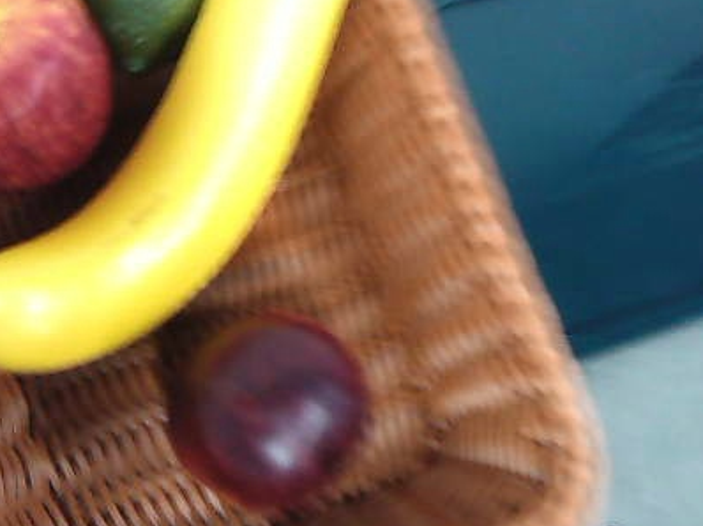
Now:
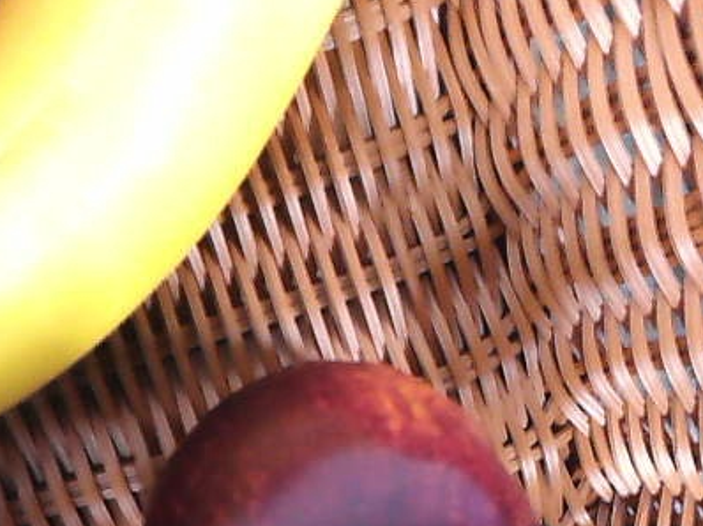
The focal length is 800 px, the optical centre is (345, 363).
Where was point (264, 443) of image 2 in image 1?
[251, 337]
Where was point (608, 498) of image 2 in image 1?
[444, 429]
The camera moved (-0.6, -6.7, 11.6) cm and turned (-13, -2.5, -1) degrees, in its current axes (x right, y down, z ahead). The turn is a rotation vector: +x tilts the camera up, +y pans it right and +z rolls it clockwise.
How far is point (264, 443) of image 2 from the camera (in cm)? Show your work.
In image 1: (251, 337)
Lens distortion: small
With the camera's turn undone = (251, 337) rotated by (13, 2.5, 1) degrees = (286, 150)
Disparity in y = 150 - 443 = -293 px
Pixels from centre = 150 - 363 = -213 px
Depth = (focal length · move down - pixels from centre · move ahead) / disparity = (800 · (-6.7) - (-213) · 11.6) / (-293) = (-5360 - (-2470.8)) / (-293) = -2889.2 / (-293) = 9.9 cm
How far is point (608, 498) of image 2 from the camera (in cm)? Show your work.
In image 1: (444, 429)
Lens distortion: small
With the camera's turn undone = (444, 429) rotated by (13, 2.5, 1) degrees = (481, 248)
Disparity in y = 248 - 498 = -250 px
Pixels from centre = 248 - 363 = -115 px
Depth = (focal length · move down - pixels from centre · move ahead) / disparity = (800 · (-6.7) - (-115) · 11.6) / (-250) = (-5360 - (-1334)) / (-250) = -4026 / (-250) = 16.1 cm
